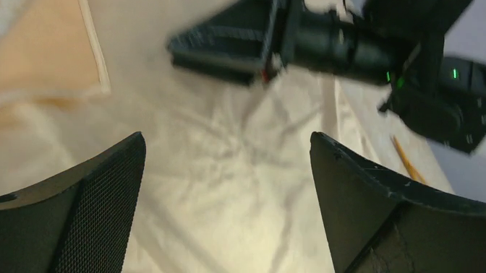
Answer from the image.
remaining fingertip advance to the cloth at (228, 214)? 29 mm more.
